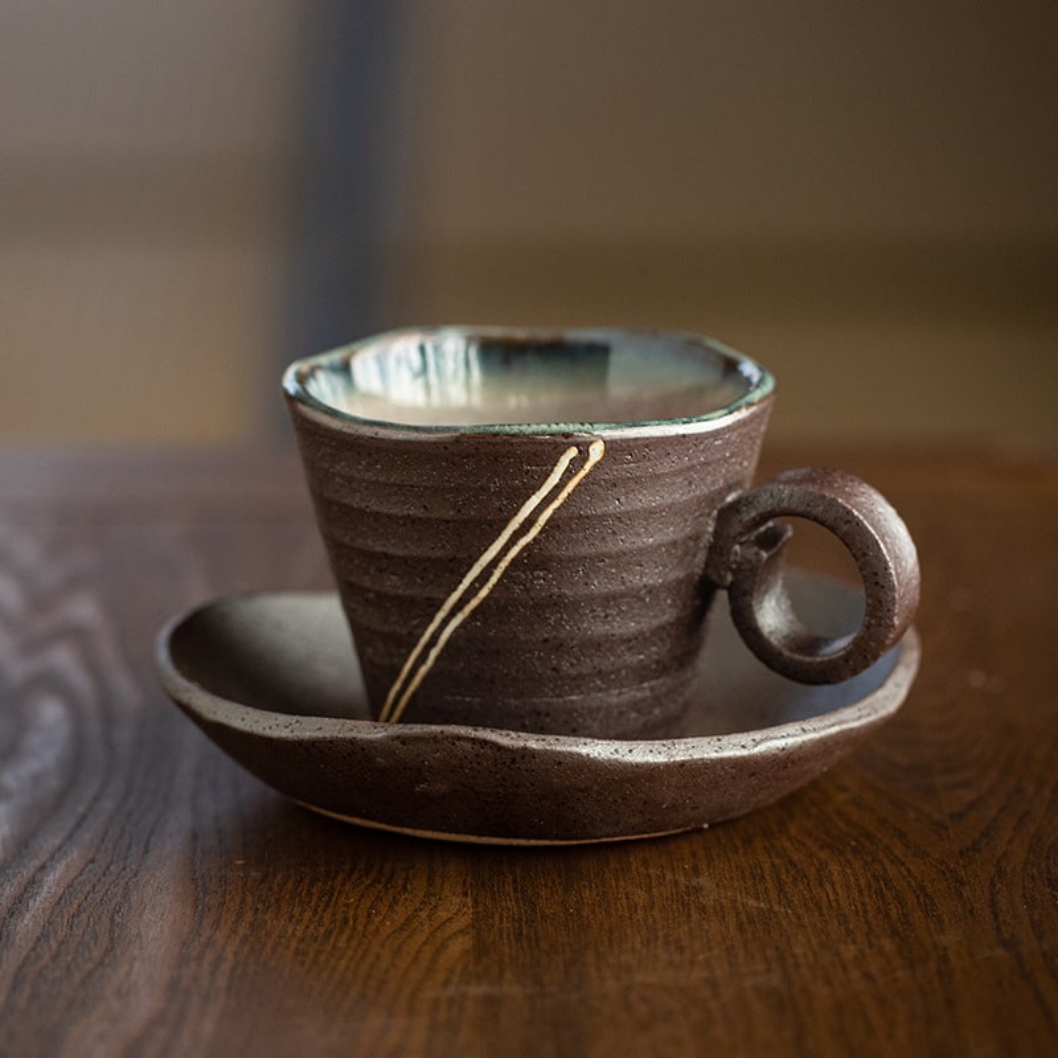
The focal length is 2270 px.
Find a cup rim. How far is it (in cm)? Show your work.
Location: (524, 429)
Opposite edges: (286, 385), (774, 385)
Span in the image = 774 - 286 = 488 px
Real span ≈ 9.0 cm
Distance from the camera = focal length · real span / span in the image = 2270 · 9.0 / 488 = 41.9 cm
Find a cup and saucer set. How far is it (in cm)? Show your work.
Location: (553, 597)
Opposite edges: (162, 634), (918, 581)
Span in the image = √((918 - 162)² + (634 - 581)²) = 758 px
Real span ≈ 13.9 cm
Distance from the camera = focal length · real span / span in the image = 2270 · 13.9 / 758 = 41.6 cm
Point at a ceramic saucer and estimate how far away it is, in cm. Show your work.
Location: (512, 774)
Opposite edges: (173, 700), (877, 726)
Span in the image = √((877 - 173)² + (726 - 700)²) = 704 px
Real span ≈ 12.5 cm
Distance from the camera = focal length · real span / span in the image = 2270 · 12.5 / 704 = 40.3 cm
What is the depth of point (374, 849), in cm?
41.2
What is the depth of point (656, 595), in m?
0.420
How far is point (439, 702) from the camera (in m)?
0.421
